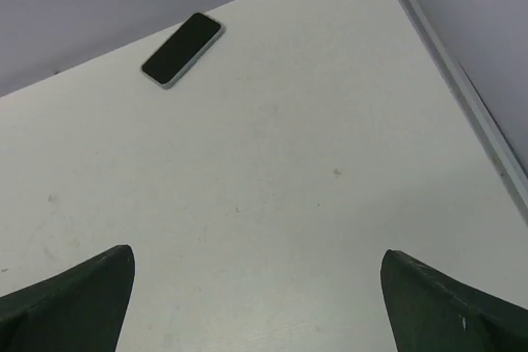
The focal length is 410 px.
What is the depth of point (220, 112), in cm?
63.0
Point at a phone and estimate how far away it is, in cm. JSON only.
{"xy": [196, 34], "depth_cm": 69.5}
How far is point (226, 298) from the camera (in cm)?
52.2
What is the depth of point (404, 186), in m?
0.521
